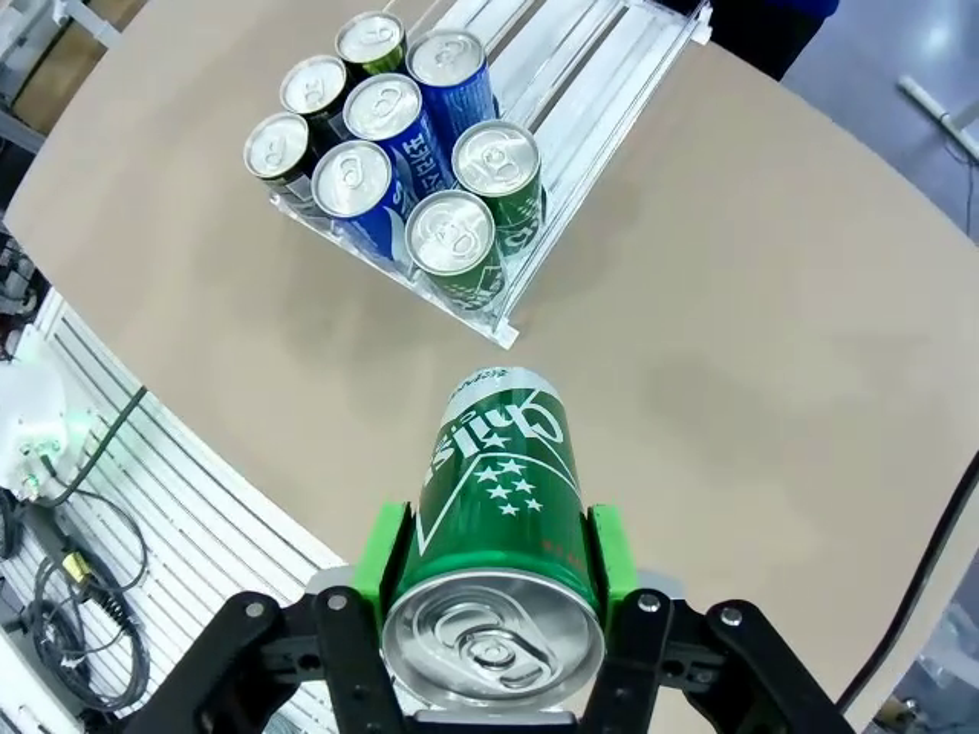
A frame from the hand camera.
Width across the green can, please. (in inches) 1.6
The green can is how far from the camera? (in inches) 4.8
